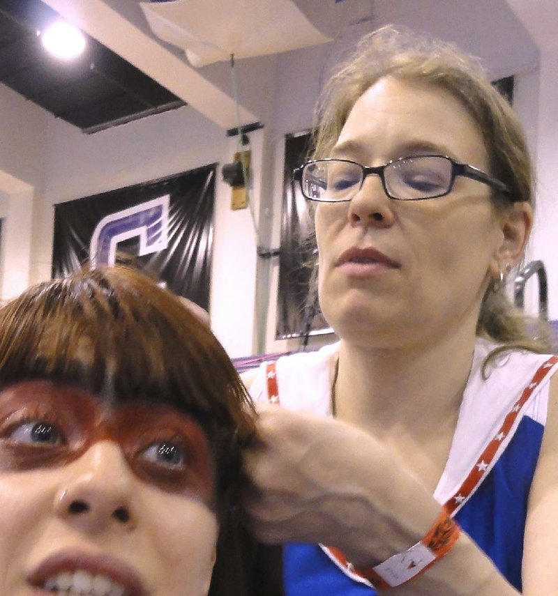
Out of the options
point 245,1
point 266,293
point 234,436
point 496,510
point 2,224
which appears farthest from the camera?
point 2,224

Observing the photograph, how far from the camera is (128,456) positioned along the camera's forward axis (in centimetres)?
50

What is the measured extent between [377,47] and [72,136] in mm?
3853

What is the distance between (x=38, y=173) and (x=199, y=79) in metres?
1.66

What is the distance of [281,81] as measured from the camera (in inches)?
146

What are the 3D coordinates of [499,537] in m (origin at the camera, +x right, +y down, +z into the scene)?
(0.22, 0.24, 0.79)

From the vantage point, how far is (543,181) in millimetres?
2688

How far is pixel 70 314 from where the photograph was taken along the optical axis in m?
0.53

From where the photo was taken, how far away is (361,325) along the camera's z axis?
83 cm

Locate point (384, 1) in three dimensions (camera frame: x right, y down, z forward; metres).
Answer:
(0.45, -1.27, 3.36)

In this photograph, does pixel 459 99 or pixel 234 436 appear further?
pixel 459 99

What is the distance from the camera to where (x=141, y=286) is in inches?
22.5

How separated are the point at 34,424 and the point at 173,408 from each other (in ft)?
0.30

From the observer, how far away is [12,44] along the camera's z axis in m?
3.92

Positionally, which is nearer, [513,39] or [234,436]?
[234,436]

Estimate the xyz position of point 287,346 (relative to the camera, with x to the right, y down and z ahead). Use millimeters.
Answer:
(35, 210, 3389)

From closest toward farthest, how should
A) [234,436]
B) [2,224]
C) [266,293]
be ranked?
1. [234,436]
2. [266,293]
3. [2,224]

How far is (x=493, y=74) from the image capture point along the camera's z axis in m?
1.04

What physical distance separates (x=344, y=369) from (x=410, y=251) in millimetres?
196

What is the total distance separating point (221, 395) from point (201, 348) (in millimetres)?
37

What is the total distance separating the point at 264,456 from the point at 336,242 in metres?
0.38

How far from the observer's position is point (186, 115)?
4109 millimetres

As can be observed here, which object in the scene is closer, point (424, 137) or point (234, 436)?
point (234, 436)
